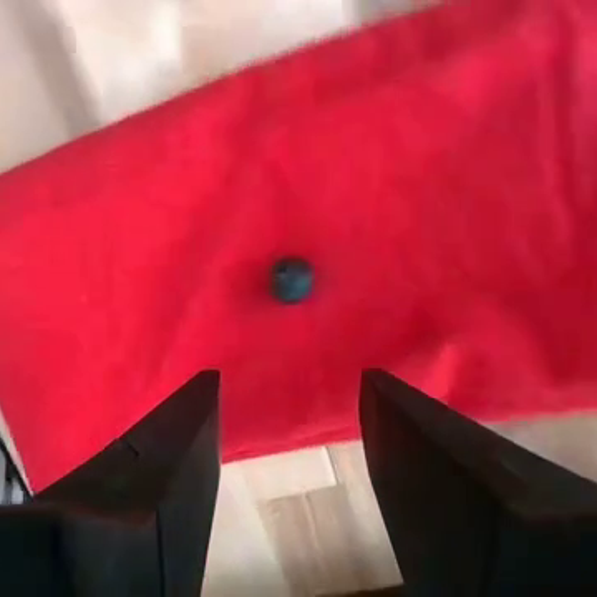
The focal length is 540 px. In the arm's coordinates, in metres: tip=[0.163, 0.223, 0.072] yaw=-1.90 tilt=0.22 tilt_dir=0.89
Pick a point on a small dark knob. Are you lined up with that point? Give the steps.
Small dark knob: at (292, 272)
Spot straight below the gripper: (322, 302)
Gap right in the image ≈ -0.010 m
Gap up in the image ≈ 0.009 m
Image right, in the arm's axes = (cos(yaw), sin(yaw)) = (cos(-1.90), sin(-1.90)) = (-0.323, -0.946)
Image up, in the arm's axes = (-sin(yaw), cos(yaw)) = (0.946, -0.323)
Move = gap right · image right + gap up · image up = -0.010 · (-0.323, -0.946) + 0.009 · (0.946, -0.323) = (0.012, 0.007) m
Target = tip + move = (0.163, 0.223) + (0.012, 0.007) = (0.175, 0.230) m
Length of the move = √(0.012² + 0.007²) = 0.014 m
Lined up (within 0.02 m)? 0.014 < 0.02, so yes
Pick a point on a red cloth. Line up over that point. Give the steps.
Red cloth: at (431, 155)
Spot straight below the gripper: (322, 302)
Gap right in the image ≈ 0.029 m
Gap up in the image ≈ 0.045 m
Image right, in the arm's axes = (cos(yaw), sin(yaw)) = (cos(-1.90), sin(-1.90)) = (-0.323, -0.946)
Image up, in the arm's axes = (-sin(yaw), cos(yaw)) = (0.946, -0.323)
Move = gap right · image right + gap up · image up = 0.029 · (-0.323, -0.946) + 0.045 · (0.946, -0.323) = (0.033, -0.042) m
Target = tip + move = (0.163, 0.223) + (0.033, -0.042) = (0.196, 0.181) m
Length of the move = √(0.033² + (-0.042)²) = 0.053 m
Lined up before the move (within 0.02 m)? 0.053 ≥ 0.02, so no
